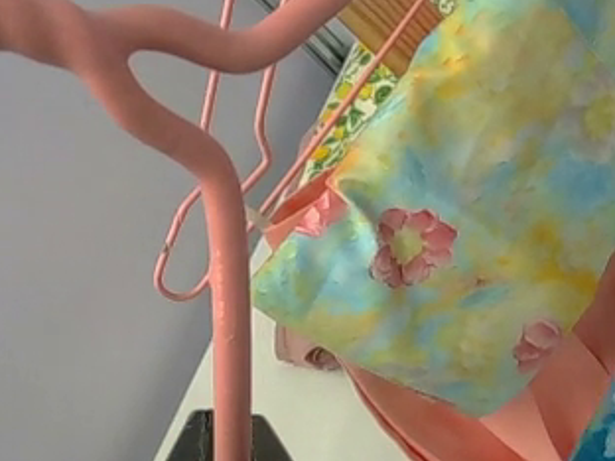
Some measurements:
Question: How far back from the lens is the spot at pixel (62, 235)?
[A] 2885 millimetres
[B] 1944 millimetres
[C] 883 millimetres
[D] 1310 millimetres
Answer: C

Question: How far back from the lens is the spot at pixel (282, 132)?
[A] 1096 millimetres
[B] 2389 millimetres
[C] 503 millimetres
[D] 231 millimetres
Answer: A

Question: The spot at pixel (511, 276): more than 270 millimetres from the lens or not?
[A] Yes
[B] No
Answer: A

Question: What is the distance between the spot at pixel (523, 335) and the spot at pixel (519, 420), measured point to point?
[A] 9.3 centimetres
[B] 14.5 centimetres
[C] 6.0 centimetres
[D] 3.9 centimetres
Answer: B

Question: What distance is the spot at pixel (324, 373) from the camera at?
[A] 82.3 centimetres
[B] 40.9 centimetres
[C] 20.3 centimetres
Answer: A

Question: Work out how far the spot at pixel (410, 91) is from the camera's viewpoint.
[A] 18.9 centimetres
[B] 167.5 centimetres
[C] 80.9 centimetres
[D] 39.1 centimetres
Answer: D

